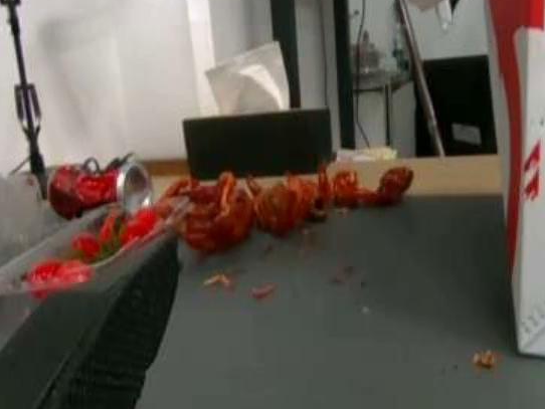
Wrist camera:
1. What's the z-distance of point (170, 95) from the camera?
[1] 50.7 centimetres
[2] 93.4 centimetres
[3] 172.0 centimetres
2
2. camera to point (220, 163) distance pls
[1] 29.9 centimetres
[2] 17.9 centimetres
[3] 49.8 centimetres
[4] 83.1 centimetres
4
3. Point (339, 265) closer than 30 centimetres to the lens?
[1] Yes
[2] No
2
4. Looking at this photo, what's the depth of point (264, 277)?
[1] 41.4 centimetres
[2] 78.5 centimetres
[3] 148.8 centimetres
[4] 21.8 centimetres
1
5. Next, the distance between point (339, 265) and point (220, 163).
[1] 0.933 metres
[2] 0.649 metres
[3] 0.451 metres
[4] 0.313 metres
3
